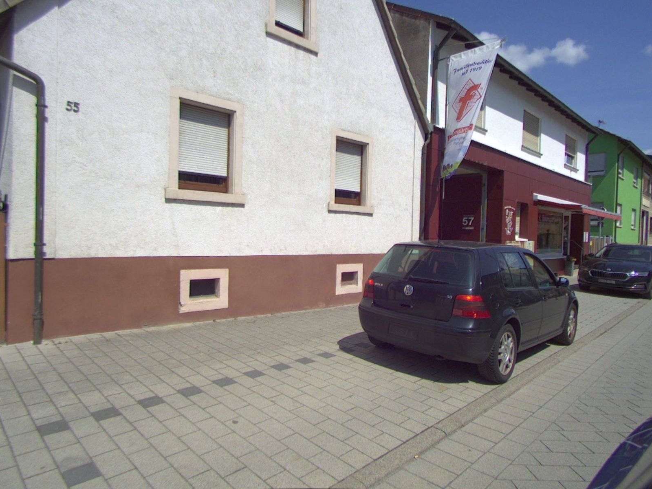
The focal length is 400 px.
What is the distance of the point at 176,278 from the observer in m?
5.83

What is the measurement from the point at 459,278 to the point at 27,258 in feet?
16.2

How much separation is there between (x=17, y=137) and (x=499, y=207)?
40.3 feet

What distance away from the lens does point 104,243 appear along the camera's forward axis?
5196 millimetres

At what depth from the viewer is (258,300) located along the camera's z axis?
6.81 m

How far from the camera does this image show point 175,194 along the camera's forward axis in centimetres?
576

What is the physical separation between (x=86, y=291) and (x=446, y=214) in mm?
11718

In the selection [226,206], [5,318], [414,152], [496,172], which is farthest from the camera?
[496,172]

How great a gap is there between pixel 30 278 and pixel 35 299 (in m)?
0.24

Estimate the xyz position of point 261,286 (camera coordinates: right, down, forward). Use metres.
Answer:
(-1.10, 0.68, 6.83)

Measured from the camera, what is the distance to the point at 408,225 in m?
9.54

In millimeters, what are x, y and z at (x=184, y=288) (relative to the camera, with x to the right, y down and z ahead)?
(-2094, 621, 5911)

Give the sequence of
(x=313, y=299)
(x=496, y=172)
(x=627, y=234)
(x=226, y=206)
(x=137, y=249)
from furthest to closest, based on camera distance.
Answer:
(x=627, y=234)
(x=496, y=172)
(x=313, y=299)
(x=226, y=206)
(x=137, y=249)

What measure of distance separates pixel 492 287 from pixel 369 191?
186 inches

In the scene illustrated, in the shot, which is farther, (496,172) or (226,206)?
(496,172)

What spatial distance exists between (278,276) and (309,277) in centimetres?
68

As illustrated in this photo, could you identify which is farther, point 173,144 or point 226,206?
point 226,206

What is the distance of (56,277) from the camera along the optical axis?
15.9 ft

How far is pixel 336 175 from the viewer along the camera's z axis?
26.7 ft

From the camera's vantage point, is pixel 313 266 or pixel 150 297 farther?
pixel 313 266

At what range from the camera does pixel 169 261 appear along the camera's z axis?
575cm

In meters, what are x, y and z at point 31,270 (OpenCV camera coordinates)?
(-3.47, 0.30, 4.65)

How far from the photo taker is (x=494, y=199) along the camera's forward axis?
1303cm
